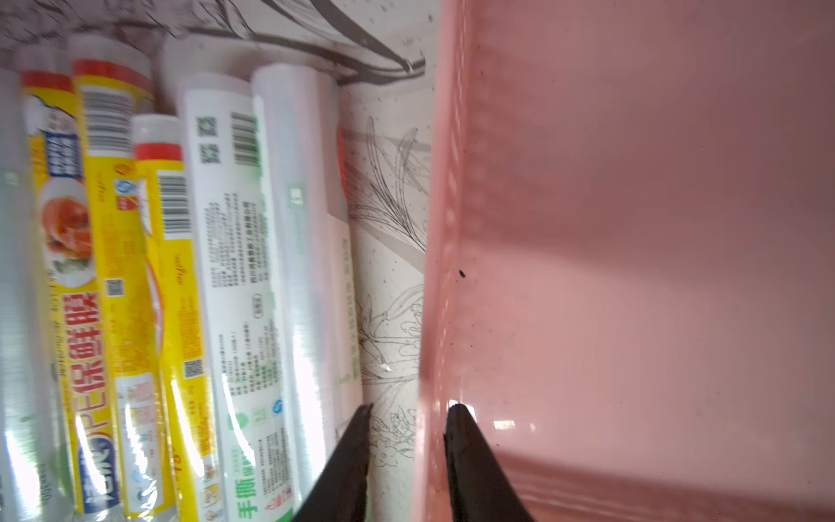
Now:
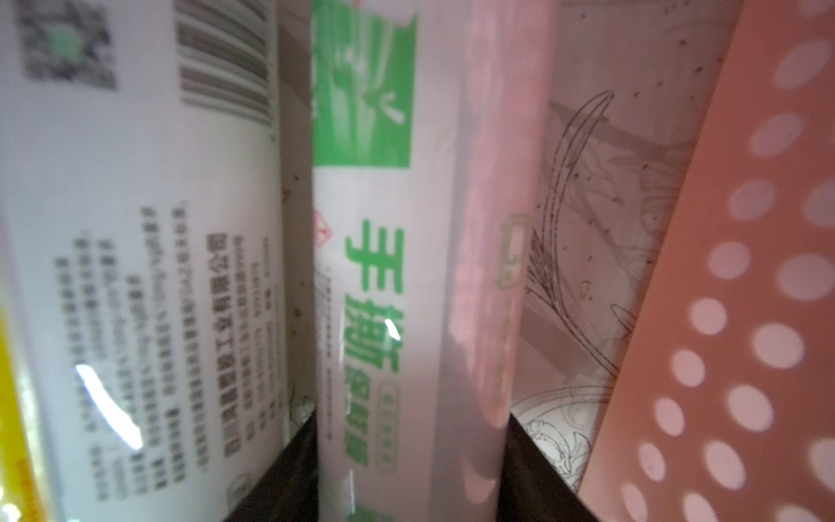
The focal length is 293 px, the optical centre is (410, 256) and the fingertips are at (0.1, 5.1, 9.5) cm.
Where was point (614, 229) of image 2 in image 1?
[429, 190]
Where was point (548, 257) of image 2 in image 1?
[402, 211]
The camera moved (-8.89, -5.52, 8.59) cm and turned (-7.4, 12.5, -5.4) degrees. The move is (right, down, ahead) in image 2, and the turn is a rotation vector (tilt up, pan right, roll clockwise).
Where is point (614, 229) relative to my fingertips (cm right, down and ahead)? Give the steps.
In image 1: (429, 190)
Lens distortion: small
Corrected for the turn = (429, 190) rotated by (7.4, -12.5, 5.4) degrees = (373, 147)
Parallax in x = 373 - 614 = -241 px
Pixels from centre = 373 - 410 = -37 px
Depth = (focal length * move right - pixels from centre * move ahead) / parallax = (293 * (-8.89) - (-37) * 8.59) / (-241) = (-2604.77 - (-317.83)) / (-241) = -2286.94 / (-241) = 9.5 cm
Right of the camera = (x - centre x) * depth / focal length = (614 - 410) * 9.5 / 293 = 6.6 cm
Down from the camera = (y - centre y) * depth / focal length = (229 - 256) * 9.5 / 293 = -0.9 cm
From the fingertips = (right, down, depth) - fingertips = (6.6, -0.9, 9.5) - (0.1, 5.1, 9.5) = (6.5, -6.0, 0.0) cm
Would closing now pinch that exact spot? no
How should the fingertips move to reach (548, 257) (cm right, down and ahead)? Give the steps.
In image 1: (402, 211)
Lens distortion: small
Corrected for the turn = (402, 211) rotated by (7.4, -12.5, 5.4) degrees = (342, 165)
Parallax in x = 342 - 548 = -206 px
Pixels from centre = 342 - 410 = -68 px
Depth = (focal length * move right - pixels from centre * move ahead) / parallax = (293 * (-8.89) - (-68) * 8.59) / (-206) = (-2604.77 - (-584.12)) / (-206) = -2020.65 / (-206) = 9.8 cm
Right of the camera = (x - centre x) * depth / focal length = (548 - 410) * 9.8 / 293 = 4.6 cm
Down from the camera = (y - centre y) * depth / focal length = (257 - 256) * 9.8 / 293 = 0.0 cm
From the fingertips = (right, down, depth) - fingertips = (4.6, 0.0, 9.8) - (0.1, 5.1, 9.5) = (4.5, -5.1, 0.3) cm
Would closing now pinch that exact spot? no
